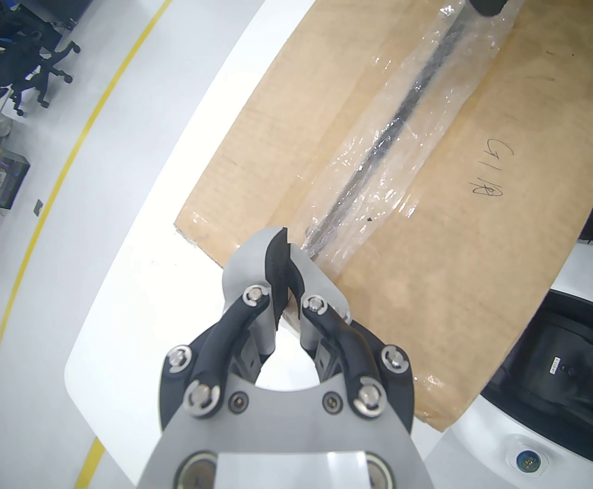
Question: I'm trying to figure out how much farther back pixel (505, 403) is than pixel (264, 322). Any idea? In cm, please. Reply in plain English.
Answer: Taking pixel (264, 322) as the reference, pixel (505, 403) is farther away by 35.2 cm.

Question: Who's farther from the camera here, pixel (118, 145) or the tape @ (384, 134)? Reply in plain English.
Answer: In this photo, of pixel (118, 145) and the tape @ (384, 134), the more distant one is pixel (118, 145).

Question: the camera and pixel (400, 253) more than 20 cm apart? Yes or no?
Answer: No.

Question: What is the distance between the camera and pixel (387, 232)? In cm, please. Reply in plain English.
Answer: The range from the camera to pixel (387, 232) is 13.4 cm.

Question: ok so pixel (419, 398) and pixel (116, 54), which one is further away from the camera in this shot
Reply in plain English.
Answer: Between pixel (419, 398) and pixel (116, 54), the object deeper in the scene is pixel (116, 54).

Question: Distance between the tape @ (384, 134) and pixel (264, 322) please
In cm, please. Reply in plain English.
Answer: The estimated distance from pixel (264, 322) to the tape @ (384, 134) is 13.8 cm.

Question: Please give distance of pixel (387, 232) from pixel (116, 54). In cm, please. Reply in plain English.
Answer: Measured point to point, pixel (387, 232) and pixel (116, 54) are 257.3 cm apart.

